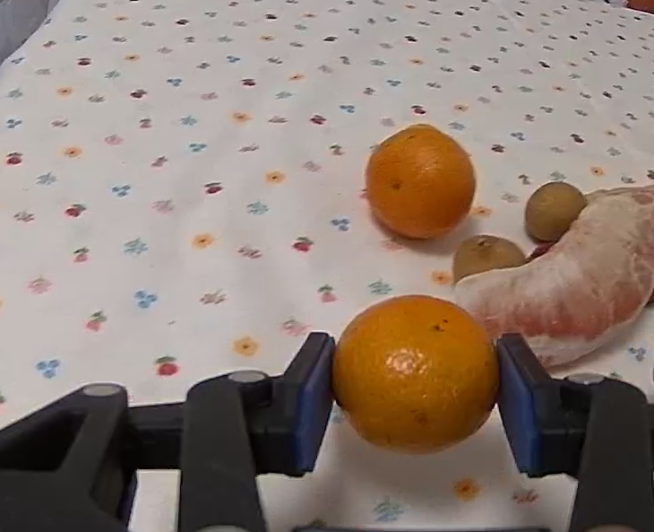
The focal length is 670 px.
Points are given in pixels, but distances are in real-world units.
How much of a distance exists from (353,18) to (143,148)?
19.1cm

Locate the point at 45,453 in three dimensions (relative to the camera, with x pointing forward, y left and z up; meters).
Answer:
(0.091, 0.042, -0.028)

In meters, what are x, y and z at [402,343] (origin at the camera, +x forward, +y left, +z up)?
(0.136, -0.015, -0.016)

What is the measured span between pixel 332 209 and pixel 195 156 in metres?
0.06

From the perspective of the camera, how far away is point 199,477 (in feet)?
0.26

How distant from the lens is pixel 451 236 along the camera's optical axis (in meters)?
0.26

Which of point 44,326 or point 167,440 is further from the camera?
point 44,326

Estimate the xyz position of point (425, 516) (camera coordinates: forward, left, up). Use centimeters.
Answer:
(17.6, -2.6, -7.0)

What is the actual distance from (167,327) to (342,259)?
7.1cm

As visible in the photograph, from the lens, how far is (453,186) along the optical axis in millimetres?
240

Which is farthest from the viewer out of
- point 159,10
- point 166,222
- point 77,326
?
point 159,10

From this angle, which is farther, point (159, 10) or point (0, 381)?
point (159, 10)

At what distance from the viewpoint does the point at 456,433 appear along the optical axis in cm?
13.4

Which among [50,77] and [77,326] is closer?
[77,326]

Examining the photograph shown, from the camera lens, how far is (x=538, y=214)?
0.26 meters

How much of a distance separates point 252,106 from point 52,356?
16.4 centimetres

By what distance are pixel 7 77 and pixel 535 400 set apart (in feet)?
0.97

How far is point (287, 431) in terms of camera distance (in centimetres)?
10.7

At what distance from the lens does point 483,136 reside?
32.1 centimetres

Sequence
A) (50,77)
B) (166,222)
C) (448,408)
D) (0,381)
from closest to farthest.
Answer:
(448,408) → (0,381) → (166,222) → (50,77)

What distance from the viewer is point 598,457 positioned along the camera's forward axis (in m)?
0.08

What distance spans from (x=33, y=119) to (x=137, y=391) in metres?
0.15

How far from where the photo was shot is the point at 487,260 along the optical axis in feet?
0.73
